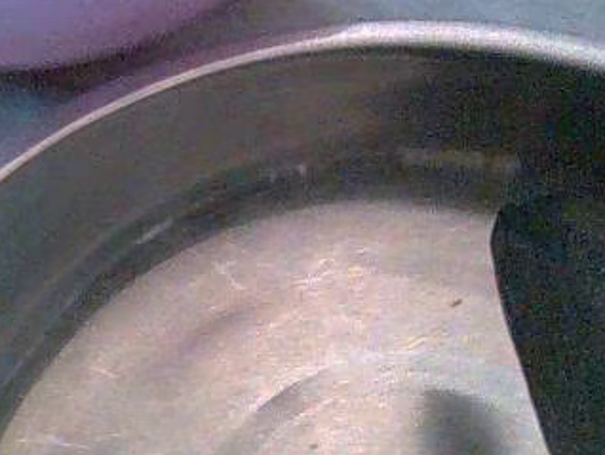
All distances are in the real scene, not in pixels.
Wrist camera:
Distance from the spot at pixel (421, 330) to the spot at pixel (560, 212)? Approx. 4cm
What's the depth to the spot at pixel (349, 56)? Approx. 13cm
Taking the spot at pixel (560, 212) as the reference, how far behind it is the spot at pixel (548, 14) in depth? Approx. 7cm
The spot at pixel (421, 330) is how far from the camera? Approx. 13cm
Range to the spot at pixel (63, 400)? Approx. 11cm
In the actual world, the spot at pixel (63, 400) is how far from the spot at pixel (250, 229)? Approx. 4cm
